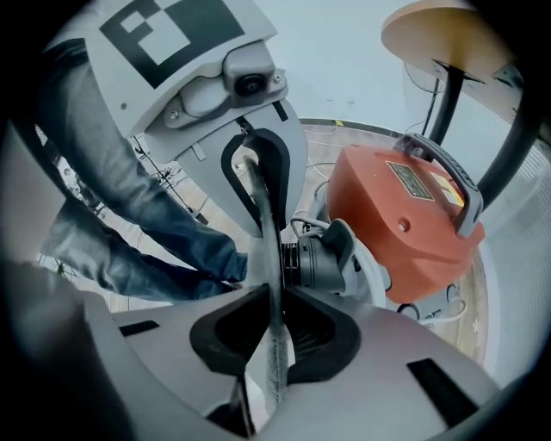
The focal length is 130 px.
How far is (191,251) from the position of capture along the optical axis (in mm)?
328

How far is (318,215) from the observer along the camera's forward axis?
0.203 meters

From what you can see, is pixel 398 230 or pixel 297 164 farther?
pixel 297 164

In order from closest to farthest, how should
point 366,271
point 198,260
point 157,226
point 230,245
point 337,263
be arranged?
1. point 366,271
2. point 337,263
3. point 157,226
4. point 198,260
5. point 230,245

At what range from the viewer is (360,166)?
10.8 cm

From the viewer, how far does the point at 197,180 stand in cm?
8.3

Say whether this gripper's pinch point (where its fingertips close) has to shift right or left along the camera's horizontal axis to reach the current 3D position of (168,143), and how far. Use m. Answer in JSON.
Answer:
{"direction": "left", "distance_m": 0.065}

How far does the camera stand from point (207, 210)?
2.453 feet

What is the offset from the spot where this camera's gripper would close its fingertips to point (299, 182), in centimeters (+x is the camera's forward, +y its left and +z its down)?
(0.6, -2.6, -8.9)

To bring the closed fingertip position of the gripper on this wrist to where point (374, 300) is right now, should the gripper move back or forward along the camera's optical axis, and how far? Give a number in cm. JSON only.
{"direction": "back", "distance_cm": 3.1}

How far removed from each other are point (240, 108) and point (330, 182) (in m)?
0.137

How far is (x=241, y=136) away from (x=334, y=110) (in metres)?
1.853

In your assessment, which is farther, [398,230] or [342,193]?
[342,193]

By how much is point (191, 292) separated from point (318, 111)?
6.589ft

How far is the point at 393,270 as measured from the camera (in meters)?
0.084

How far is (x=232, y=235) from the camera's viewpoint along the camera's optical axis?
2.036 ft

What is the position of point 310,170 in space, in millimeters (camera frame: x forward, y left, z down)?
(843, -220, -356)

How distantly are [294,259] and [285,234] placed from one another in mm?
472

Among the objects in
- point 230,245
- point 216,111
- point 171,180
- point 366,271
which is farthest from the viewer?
point 171,180

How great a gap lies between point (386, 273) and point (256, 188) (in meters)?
0.145

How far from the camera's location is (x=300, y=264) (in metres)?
0.112

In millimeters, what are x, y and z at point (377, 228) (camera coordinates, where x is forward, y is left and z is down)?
(82, -73, 5)

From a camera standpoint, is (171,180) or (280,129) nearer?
(280,129)

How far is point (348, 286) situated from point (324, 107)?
189.7 centimetres

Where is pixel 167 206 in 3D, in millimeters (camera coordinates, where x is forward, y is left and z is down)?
(262, 275, -38)

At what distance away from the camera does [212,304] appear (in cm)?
6.1

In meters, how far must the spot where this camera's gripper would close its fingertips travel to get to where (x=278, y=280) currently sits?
0.008
